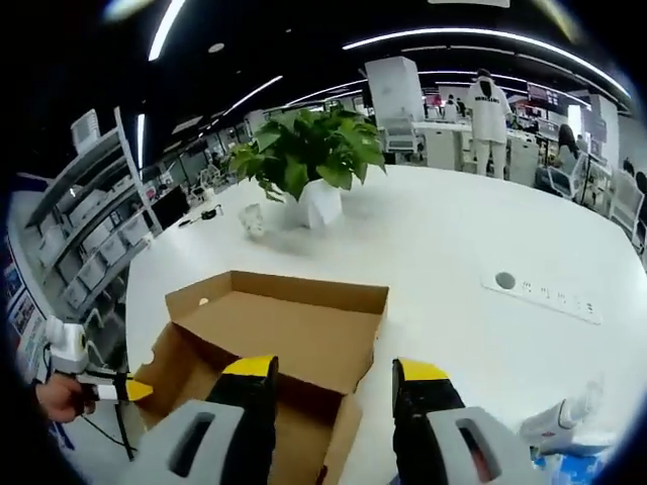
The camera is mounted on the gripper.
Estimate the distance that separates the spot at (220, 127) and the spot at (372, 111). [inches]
159.7 inches
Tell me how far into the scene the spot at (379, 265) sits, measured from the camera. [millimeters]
385 millimeters
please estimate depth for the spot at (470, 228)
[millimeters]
409 millimeters
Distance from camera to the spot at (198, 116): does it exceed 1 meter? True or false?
True
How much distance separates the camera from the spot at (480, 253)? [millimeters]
345 millimeters
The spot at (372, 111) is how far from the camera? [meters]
4.276 meters
